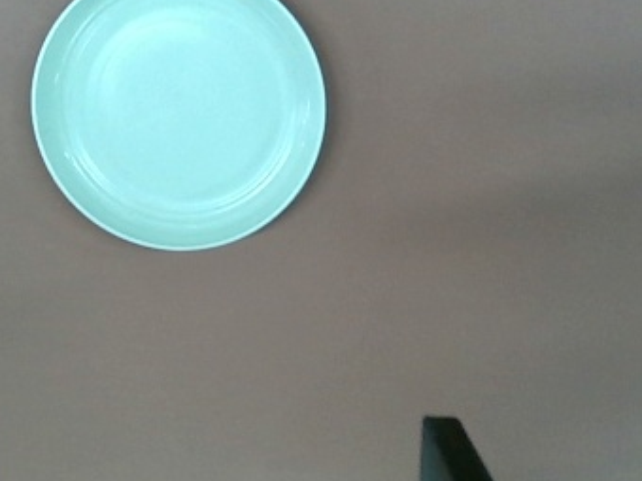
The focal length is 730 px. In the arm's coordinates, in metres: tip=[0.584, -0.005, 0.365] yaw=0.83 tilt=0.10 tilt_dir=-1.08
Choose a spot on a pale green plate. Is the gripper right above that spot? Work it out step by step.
Pale green plate: pixel (178, 106)
Where the gripper would land: (257, 146)
Offset right in the picture ≈ -0.055 m
Offset up in the picture ≈ 0.029 m
Picture right, in the arm's axes = (cos(yaw), sin(yaw)) = (cos(0.83), sin(0.83)) = (0.675, 0.738)
Picture up, in the arm's axes = (-sin(yaw), cos(yaw)) = (-0.738, 0.675)
Move = offset right * picture right + offset up * picture up = -0.055 * (0.675, 0.738) + 0.029 * (-0.738, 0.675) = (-0.059, -0.021) m
Goal = tip + move = (0.584, -0.005) + (-0.059, -0.021) = (0.525, -0.026) m
Distance to move = sqrt((-0.059)^2 + (-0.021)^2) = 0.063 m
Lined up (within 0.02 m)? 0.063 >= 0.02, so no
